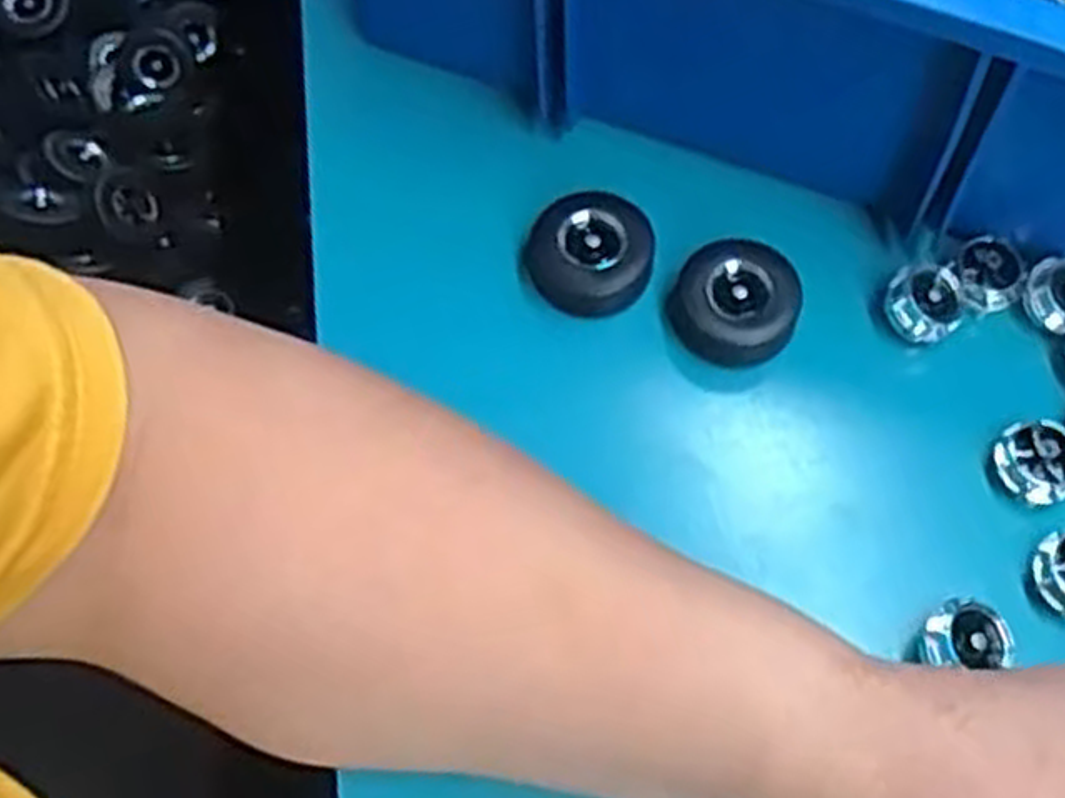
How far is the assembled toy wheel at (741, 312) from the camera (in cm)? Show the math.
Edges: (664, 303), (802, 303)
Actual size ≈ 4.2 cm
Size in pixels = 802 - 664 = 138 px
Focal length ≈ 1250 px
Distance from the camera = focal length × actual size / size in pixels = 1250 × 4.2 / 138 = 38.0 cm
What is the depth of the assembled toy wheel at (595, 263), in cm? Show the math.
Edges: (520, 255), (655, 255)
Actual size ≈ 4.2 cm
Size in pixels = 655 - 520 = 135 px
Distance from the camera = focal length × actual size / size in pixels = 1250 × 4.2 / 135 = 38.9 cm
